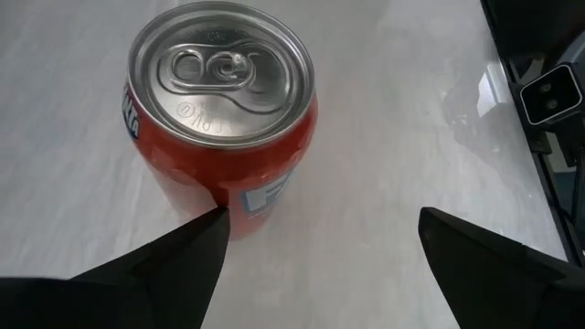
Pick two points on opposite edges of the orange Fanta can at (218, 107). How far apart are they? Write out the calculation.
True size: about 6.0 cm
Edge pixels: (161, 174), (287, 28)
Size in the image = sqrt((287 - 161)^2 + (174 - 28)^2) = 193 px
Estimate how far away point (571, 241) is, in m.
0.246
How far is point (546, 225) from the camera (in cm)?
24.7
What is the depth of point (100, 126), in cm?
19.7
